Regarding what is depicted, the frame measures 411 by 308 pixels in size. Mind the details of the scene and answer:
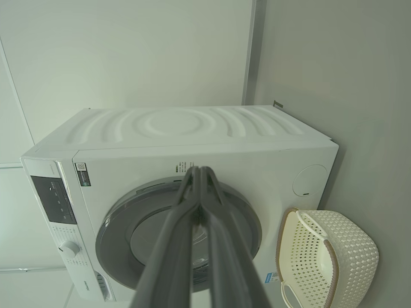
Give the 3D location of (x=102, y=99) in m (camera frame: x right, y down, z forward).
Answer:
(-0.548, -0.287, 1.081)

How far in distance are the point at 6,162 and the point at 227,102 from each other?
132.5cm

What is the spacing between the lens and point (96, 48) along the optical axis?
39.31 inches

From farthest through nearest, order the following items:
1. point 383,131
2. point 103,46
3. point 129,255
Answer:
point 103,46
point 129,255
point 383,131

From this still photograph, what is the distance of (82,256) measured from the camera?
58.2cm

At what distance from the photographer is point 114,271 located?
1.889ft

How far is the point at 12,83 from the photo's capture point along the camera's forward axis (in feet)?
3.23

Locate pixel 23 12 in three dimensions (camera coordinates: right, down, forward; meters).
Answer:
(-0.825, -0.646, 0.888)

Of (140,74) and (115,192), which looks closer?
(115,192)

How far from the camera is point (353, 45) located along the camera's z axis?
0.57 meters

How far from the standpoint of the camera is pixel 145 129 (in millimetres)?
654

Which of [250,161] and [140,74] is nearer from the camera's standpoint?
[250,161]

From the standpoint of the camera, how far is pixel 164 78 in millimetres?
1076

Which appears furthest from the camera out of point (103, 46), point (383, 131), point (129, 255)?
point (103, 46)

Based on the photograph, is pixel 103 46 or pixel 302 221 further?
pixel 103 46

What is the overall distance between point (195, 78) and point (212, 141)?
24.86 inches

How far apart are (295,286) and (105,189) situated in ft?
2.25

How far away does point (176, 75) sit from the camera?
42.54 inches

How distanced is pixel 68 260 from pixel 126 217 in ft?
0.88

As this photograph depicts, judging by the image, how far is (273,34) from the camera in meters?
0.96

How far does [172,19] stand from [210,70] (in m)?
0.28

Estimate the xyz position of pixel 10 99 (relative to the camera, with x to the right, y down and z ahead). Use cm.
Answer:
(-101.4, -28.8, 100.9)

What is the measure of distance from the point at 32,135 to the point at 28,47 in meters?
0.45
